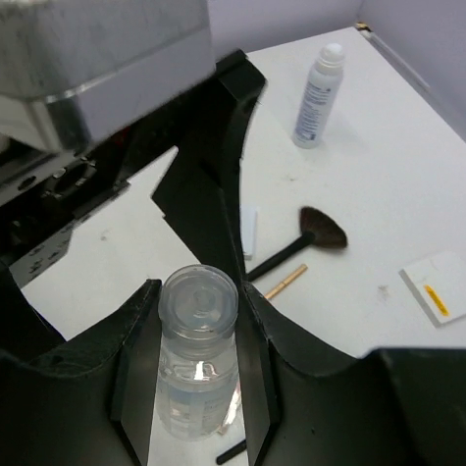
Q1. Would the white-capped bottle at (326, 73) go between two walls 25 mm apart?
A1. Nope

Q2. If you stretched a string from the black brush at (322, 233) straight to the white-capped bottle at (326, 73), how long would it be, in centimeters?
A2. 19.7 cm

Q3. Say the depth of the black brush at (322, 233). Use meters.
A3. 0.493 m

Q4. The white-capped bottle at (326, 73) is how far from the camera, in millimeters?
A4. 470 mm

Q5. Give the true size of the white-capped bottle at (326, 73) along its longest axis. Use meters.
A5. 0.152 m

